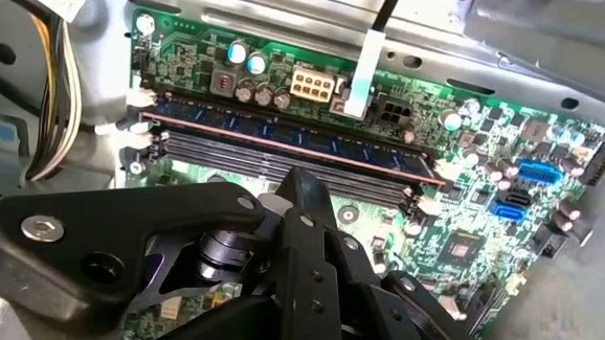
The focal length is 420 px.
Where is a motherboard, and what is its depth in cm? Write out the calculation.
Position in the image: (462, 228)
Edge pixels: (150, 130), (585, 242)
Apparent size = √((585 − 150)² + (242 − 130)²) = 449 px
Real size ≈ 23.5 cm
Distance from the camera = focal length × real size / apparent size = 420 × 23.5 / 449 = 22.0 cm
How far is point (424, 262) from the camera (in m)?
0.25
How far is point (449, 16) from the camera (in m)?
0.20
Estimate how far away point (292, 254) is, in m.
0.10
